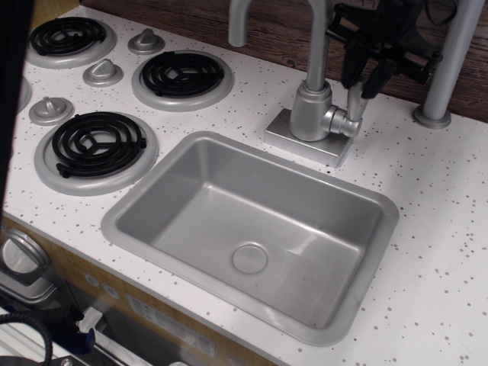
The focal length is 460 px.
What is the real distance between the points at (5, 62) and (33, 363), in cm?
19.2
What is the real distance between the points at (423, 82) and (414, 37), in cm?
3.9
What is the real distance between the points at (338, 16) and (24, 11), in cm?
33.4
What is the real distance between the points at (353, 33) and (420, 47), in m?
0.061
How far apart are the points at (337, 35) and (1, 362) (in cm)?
36.3
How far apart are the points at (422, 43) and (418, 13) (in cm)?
2.7
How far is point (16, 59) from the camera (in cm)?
13.5
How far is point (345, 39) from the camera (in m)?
0.422
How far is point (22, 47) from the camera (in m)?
0.134
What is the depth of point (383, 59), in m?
0.414
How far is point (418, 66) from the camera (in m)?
0.406
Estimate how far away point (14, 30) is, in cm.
13.0
